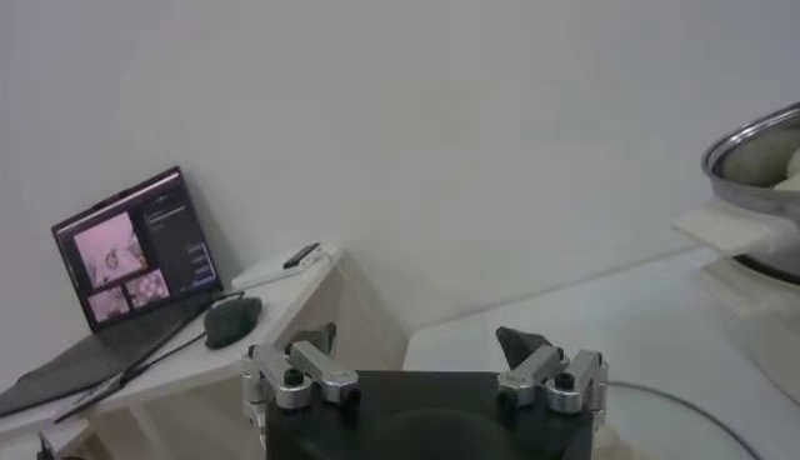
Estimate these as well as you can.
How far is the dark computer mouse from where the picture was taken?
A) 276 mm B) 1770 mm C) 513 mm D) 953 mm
C

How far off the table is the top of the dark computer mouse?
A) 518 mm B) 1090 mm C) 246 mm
C

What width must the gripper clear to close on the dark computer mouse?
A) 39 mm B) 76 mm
B

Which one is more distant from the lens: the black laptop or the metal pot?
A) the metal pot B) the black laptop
B

